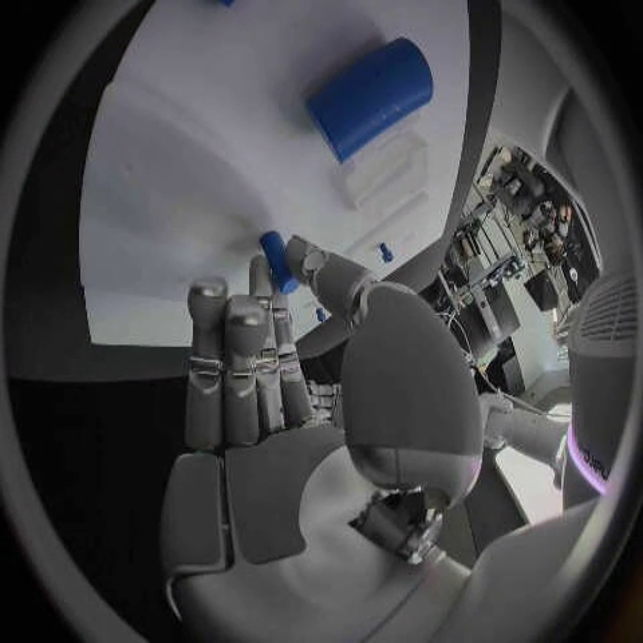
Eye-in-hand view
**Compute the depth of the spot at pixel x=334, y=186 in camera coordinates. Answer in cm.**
12.5 cm

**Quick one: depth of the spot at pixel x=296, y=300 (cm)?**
26.4 cm

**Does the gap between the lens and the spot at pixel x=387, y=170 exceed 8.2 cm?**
Yes

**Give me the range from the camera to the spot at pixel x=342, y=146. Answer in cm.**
7.2 cm

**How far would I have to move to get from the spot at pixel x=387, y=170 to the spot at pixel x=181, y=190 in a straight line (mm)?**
153 mm

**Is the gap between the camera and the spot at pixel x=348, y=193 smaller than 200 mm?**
Yes

